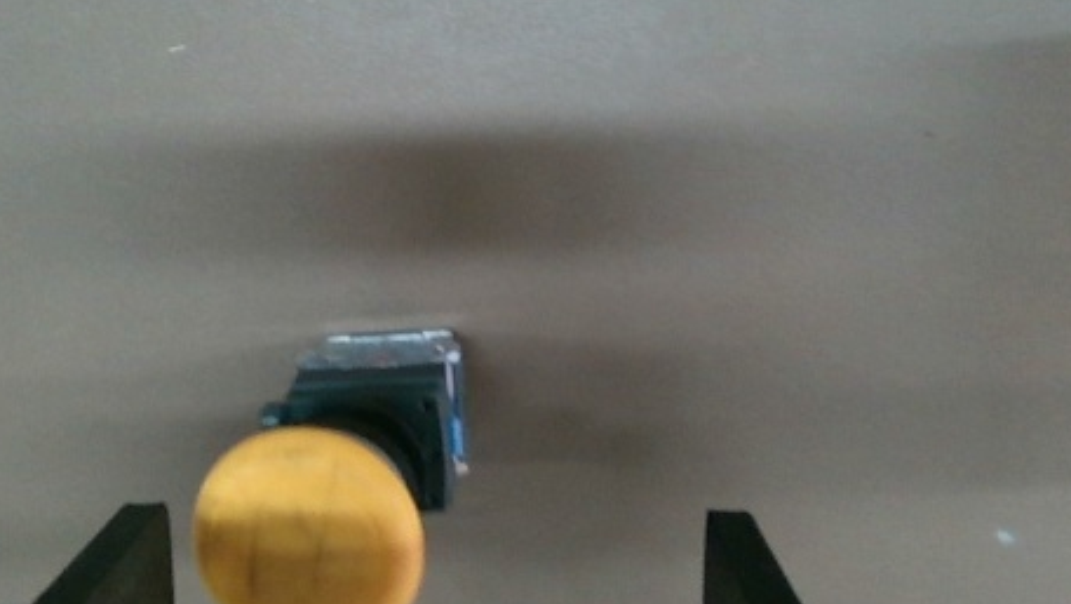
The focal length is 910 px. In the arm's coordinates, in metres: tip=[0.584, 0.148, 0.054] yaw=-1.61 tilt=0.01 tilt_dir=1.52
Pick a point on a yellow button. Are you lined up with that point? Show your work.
Yellow button: at (304, 522)
Spot straight below the gripper: (453, 482)
Gap right in the picture ≈ -0.021 m
Gap up in the picture ≈ 0.012 m (measured parallel to the ground, though from here the point appears below the landing spot)
Picture right, in the arm's axes = (cos(yaw), sin(yaw)) = (cos(-1.61), sin(-1.61)) = (-0.039, -0.999)
Picture up, in the arm's axes = (-sin(yaw), cos(yaw)) = (0.999, -0.039)
Move = gap right × picture right + gap up × picture up = -0.021 × (-0.039, -0.999) + 0.012 × (0.999, -0.039) = (0.013, 0.021) m
New position = tip + move = (0.584, 0.148) + (0.013, 0.021) = (0.597, 0.169) m
Length of the move = √(0.013² + 0.021²) = 0.025 m
Lined up (within 0.02 m)? 0.025 ≥ 0.02, so no
